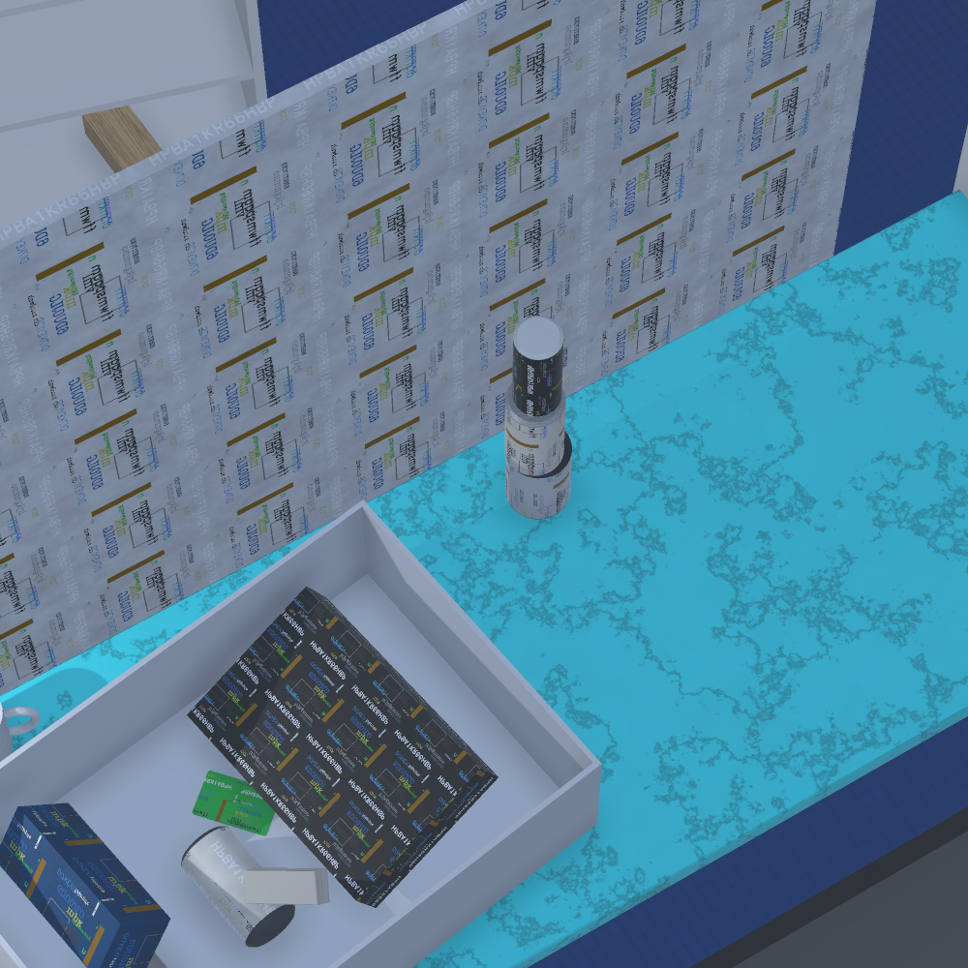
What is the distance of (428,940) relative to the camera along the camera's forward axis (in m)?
3.611

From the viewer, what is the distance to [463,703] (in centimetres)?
378.1

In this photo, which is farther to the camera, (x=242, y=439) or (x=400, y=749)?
(x=242, y=439)

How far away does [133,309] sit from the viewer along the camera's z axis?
147.24 inches

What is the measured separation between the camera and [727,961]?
122.71 inches

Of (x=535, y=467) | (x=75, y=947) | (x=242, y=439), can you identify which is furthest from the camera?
(x=242, y=439)

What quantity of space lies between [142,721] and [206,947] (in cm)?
25.9

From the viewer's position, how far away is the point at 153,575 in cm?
429.1

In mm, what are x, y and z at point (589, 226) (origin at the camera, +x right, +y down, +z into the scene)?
(129, -314, 4166)

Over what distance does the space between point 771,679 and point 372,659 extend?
0.460 m

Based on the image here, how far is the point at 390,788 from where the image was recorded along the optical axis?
3.615 meters

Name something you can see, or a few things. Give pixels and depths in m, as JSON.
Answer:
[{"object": "can", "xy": [533, 438], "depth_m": 3.706}]

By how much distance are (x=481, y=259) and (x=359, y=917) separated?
85.2 centimetres

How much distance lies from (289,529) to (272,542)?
0.029 m

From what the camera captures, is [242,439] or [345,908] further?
[242,439]

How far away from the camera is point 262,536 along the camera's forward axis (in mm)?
4370

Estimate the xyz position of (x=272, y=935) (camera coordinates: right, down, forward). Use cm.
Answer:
(-22.5, 48.1, 364.3)

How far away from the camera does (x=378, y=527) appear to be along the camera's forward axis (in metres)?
3.702
